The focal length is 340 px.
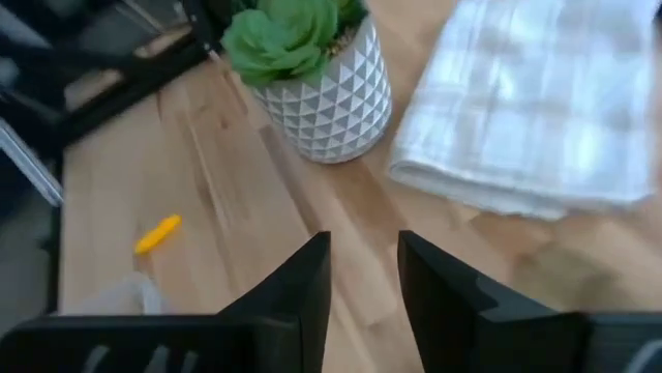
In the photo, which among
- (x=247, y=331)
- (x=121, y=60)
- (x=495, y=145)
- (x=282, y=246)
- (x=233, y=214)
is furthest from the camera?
(x=121, y=60)

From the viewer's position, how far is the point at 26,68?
0.506 metres

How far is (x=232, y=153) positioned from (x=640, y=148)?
0.416 m

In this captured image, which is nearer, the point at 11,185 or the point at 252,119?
the point at 252,119

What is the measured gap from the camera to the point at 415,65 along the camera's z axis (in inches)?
16.07

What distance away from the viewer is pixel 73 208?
1.598ft

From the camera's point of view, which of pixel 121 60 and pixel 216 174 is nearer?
pixel 216 174

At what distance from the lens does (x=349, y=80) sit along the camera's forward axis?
282 millimetres

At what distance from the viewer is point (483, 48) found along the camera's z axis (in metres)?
0.357

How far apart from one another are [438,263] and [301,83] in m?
0.219

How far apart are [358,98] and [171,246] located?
10.92 inches

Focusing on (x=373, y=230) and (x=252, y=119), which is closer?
(x=373, y=230)

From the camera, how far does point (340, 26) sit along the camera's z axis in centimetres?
28.7

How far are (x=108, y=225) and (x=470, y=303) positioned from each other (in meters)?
0.509

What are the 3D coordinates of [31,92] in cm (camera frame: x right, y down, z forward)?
(-49.4, -15.2, 53.9)

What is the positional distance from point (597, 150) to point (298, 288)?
1.003 feet

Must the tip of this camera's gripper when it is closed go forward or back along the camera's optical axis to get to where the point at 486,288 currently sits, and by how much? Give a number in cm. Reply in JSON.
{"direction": "back", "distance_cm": 4.1}

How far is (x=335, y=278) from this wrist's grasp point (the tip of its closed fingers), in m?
0.216

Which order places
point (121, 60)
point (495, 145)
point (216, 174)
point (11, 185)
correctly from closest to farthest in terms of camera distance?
1. point (495, 145)
2. point (216, 174)
3. point (121, 60)
4. point (11, 185)

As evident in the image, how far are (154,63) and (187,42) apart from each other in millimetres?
65

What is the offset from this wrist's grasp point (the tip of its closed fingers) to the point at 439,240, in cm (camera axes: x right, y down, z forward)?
(8.0, 3.0, 19.1)

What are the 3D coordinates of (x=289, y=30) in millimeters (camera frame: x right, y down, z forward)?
(-38, -122, 263)

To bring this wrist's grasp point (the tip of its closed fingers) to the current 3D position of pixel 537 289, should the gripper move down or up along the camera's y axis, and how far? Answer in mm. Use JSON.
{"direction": "down", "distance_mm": 60}

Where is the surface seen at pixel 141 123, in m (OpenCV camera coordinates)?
(-0.315, -0.101, 0.536)

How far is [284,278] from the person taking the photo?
7.3 centimetres

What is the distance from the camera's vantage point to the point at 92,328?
36 mm

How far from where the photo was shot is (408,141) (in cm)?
32.5
